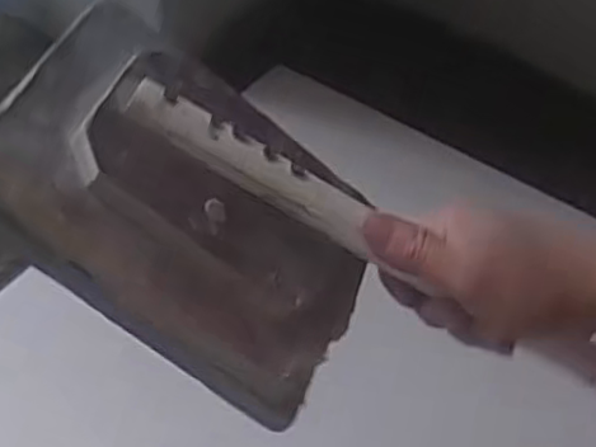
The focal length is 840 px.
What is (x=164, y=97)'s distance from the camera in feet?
1.415

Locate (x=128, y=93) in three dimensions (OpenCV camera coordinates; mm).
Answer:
(-88, -68, 440)

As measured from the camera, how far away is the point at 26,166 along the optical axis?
0.401 m

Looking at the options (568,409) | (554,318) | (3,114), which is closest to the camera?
(3,114)

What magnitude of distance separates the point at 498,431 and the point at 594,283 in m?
0.298

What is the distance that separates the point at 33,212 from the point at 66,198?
0.054 ft

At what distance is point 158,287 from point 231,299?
0.038 metres

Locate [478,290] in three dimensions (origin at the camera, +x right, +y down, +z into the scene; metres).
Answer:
(0.094, 0.035, 0.441)

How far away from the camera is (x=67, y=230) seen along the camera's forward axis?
40.4 centimetres

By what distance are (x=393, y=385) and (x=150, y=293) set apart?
0.330 m

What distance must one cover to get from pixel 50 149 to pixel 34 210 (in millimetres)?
34

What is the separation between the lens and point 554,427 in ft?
2.290

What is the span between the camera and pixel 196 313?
0.425m

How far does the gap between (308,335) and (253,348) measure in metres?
0.034

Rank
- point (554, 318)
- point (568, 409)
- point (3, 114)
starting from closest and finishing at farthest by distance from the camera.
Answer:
point (3, 114)
point (554, 318)
point (568, 409)

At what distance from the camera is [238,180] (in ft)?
1.461

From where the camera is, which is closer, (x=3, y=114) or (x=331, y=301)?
(x=3, y=114)

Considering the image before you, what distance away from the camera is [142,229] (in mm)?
412

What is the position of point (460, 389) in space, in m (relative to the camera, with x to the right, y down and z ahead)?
(0.135, 0.138, 0.703)

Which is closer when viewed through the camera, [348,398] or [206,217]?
[206,217]

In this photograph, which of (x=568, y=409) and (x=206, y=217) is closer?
(x=206, y=217)

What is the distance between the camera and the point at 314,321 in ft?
1.494

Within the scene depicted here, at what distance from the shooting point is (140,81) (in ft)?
1.429
